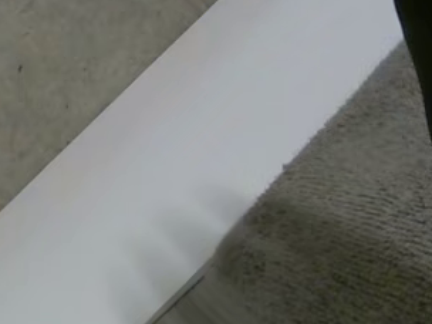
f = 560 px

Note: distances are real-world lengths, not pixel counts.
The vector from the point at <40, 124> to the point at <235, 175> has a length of 14.2 inches.
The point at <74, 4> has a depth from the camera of 23.9 inches.
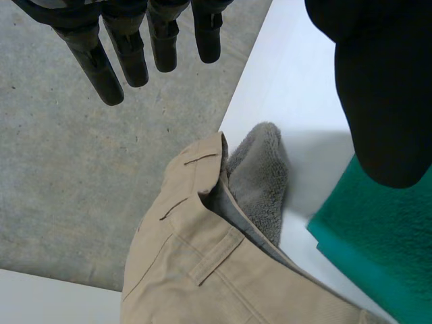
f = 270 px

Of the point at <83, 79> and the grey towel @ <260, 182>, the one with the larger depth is the point at <83, 79>.
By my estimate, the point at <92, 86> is 19.4 inches from the camera.
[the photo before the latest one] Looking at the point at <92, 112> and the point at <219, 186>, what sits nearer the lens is the point at <219, 186>.
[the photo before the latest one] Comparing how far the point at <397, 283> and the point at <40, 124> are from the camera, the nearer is the point at <397, 283>.
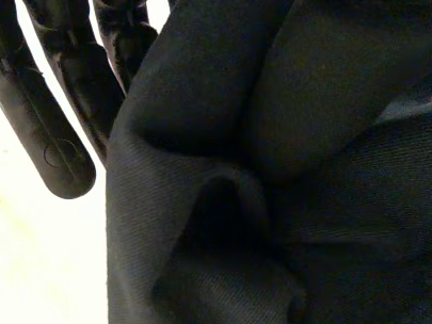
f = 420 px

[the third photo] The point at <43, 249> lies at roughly 25.3 inches from the camera.
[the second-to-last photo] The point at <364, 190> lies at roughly 7.2 inches from the camera.
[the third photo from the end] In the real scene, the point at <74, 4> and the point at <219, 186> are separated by 14.7 inches, point to point.
